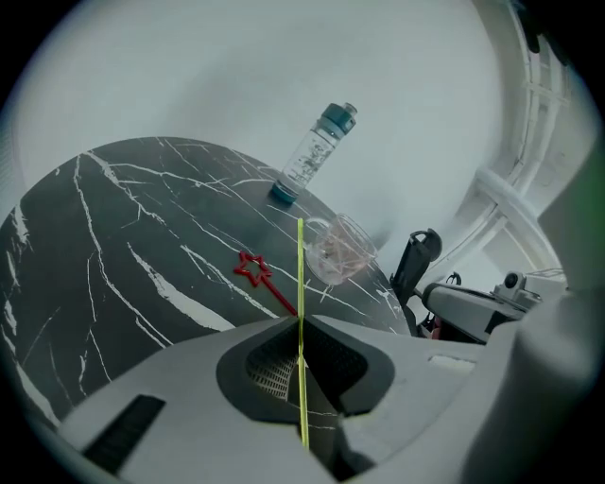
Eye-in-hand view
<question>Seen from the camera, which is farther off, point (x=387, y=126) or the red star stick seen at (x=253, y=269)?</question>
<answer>point (x=387, y=126)</answer>
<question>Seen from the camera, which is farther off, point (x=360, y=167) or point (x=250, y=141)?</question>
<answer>point (x=360, y=167)</answer>
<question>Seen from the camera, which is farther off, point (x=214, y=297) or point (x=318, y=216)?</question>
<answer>point (x=318, y=216)</answer>
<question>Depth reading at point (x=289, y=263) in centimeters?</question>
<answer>20.4 centimetres</answer>
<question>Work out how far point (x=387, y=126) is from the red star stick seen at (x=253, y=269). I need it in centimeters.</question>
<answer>85.8 centimetres</answer>
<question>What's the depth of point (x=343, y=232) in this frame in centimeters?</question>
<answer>18.6 centimetres</answer>
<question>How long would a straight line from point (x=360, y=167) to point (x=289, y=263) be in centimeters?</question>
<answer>72.6 centimetres</answer>
